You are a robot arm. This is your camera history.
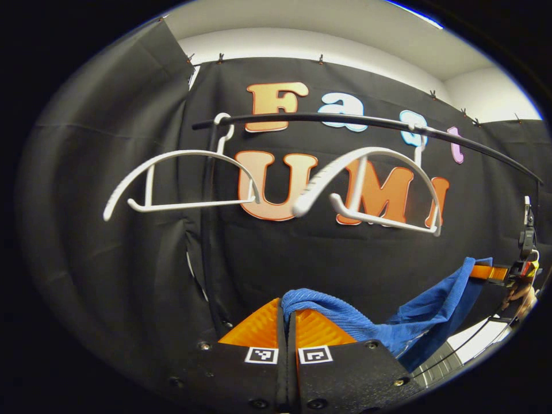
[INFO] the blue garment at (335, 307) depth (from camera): 122 millimeters.
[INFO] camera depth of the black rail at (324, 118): 253 millimeters.
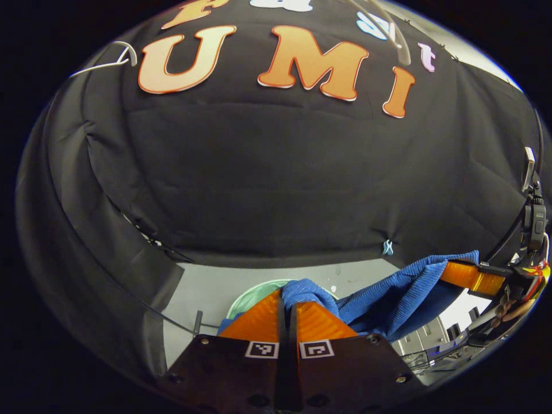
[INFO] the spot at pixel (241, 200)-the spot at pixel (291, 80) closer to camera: The spot at pixel (291, 80).
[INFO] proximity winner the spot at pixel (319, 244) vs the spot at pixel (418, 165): The spot at pixel (418, 165).
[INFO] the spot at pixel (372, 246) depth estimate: 1133 millimeters.
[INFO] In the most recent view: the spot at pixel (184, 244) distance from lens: 880 millimeters.
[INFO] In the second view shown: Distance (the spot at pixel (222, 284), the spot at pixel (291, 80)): 1093 millimeters.
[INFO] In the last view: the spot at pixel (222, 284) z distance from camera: 901 millimeters.
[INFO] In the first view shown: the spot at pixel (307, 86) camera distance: 687 millimeters.
